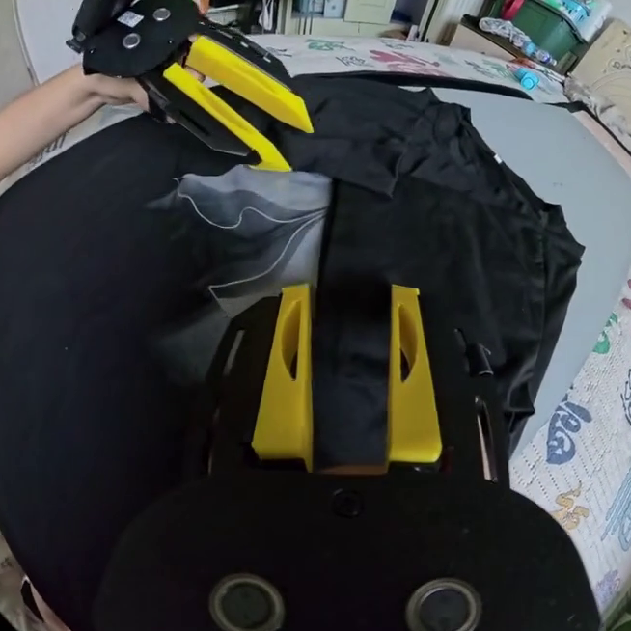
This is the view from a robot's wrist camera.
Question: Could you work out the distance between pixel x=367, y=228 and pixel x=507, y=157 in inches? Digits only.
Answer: 20.9

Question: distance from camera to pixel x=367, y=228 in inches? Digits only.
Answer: 14.7

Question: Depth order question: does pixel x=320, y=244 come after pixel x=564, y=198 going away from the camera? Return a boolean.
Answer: False

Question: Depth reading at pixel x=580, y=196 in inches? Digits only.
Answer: 20.3

